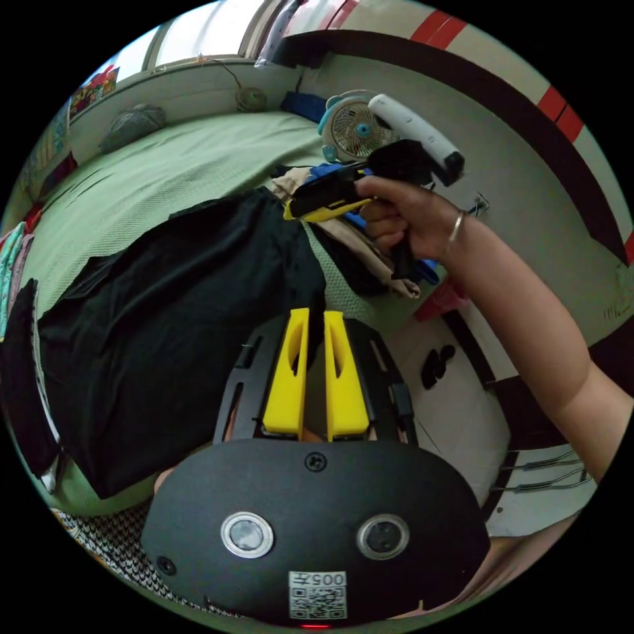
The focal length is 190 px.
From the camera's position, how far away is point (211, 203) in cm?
36.0

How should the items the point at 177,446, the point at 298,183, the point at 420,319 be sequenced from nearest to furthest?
the point at 177,446, the point at 298,183, the point at 420,319

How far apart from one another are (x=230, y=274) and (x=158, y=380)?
0.24m

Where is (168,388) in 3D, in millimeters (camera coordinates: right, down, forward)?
(-258, 112, 240)

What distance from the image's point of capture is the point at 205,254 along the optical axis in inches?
13.34

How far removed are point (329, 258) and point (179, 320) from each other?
0.34 metres

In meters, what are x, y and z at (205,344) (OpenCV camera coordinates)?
(-0.201, 0.037, 0.286)

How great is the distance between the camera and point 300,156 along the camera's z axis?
0.59 m

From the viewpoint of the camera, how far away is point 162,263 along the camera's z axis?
29.8cm

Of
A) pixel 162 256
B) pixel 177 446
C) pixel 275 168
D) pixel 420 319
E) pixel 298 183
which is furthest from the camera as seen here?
pixel 420 319

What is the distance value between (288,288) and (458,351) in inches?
72.19

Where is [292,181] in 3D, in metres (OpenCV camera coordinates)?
(-0.071, -0.377, 0.405)

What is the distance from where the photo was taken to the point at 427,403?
119.9 cm

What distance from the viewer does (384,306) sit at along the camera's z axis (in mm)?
447

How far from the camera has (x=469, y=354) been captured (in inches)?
58.04

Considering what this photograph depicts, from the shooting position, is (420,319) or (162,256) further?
(420,319)

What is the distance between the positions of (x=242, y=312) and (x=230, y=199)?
31.9 centimetres

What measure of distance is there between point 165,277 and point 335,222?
395 millimetres

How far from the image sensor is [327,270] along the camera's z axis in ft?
1.32

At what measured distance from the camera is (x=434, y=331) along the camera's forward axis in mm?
1437

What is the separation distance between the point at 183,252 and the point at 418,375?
4.914ft

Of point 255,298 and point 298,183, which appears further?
point 298,183

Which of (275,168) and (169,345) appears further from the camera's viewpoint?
(275,168)
